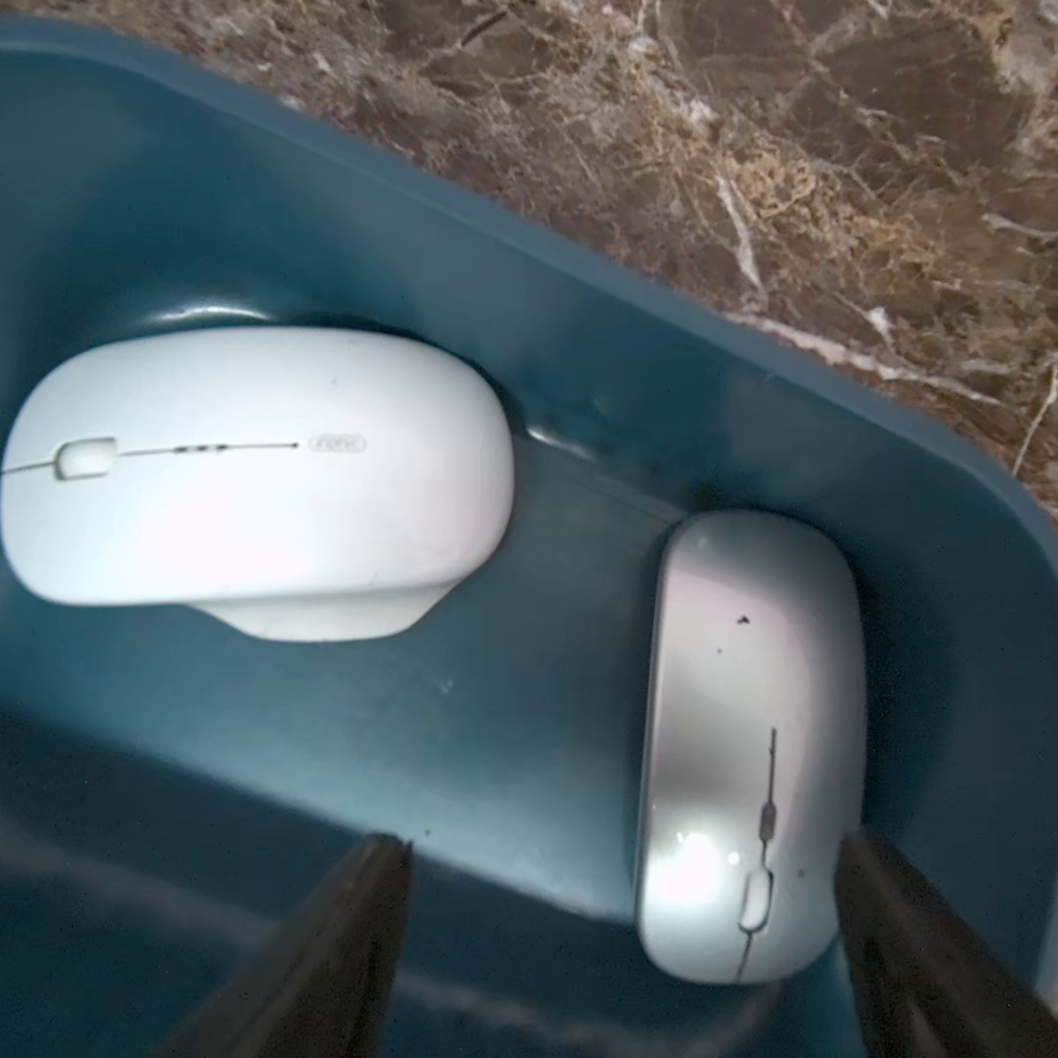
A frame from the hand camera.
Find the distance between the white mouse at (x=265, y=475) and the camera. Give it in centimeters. 12 centimeters
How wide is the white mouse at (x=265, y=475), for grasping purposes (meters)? 0.07 meters
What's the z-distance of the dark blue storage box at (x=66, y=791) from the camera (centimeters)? 14 centimeters
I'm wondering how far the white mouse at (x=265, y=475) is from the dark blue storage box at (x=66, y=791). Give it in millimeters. 90 millimeters
